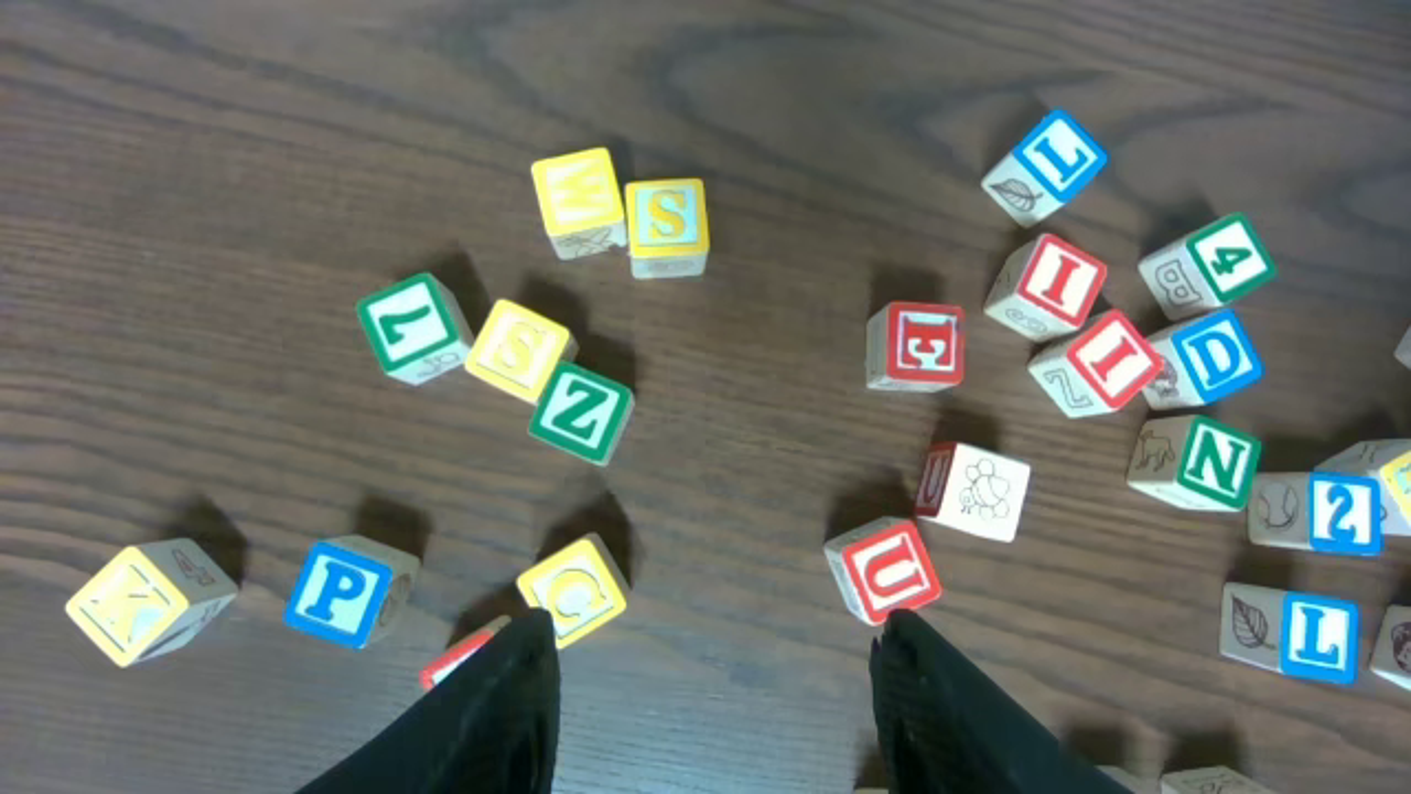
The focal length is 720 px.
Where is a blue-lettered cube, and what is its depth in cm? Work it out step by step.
Position in the image: (1213, 365)
Opposite edges: (1158, 375), (1252, 344)
Span in the image = sqrt((1252 - 1158)**2 + (375 - 344)**2) = 99 px
Actual span ~ 3.7 cm
Distance = focal length * actual span / span in the image = 720 * 3.7 / 99 = 26.9 cm
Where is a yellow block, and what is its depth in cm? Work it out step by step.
Position in the image: (576, 585)
Opposite edges: (553, 554), (598, 627)
Span in the image = sqrt((598 - 553)**2 + (627 - 554)**2) = 86 px
Actual span ~ 3.0 cm
Distance = focal length * actual span / span in the image = 720 * 3.0 / 86 = 25.1 cm
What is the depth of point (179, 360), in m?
0.283
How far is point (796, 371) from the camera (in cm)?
29.9
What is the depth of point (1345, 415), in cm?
31.2
